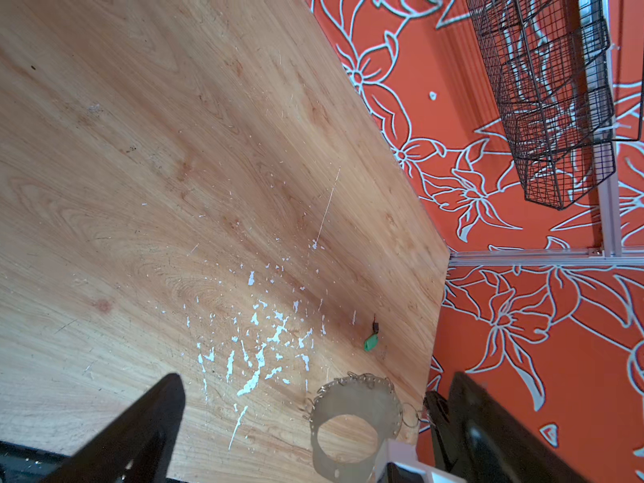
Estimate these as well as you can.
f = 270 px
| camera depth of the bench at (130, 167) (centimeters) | 30 |
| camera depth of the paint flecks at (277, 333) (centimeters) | 43 |
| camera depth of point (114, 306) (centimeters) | 28 |
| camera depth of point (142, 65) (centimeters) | 31 |
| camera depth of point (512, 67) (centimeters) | 50 |
